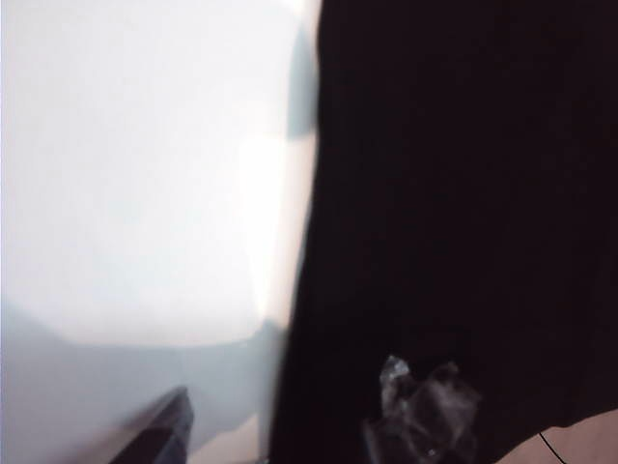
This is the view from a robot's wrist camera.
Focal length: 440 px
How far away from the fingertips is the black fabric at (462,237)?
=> 79 millimetres
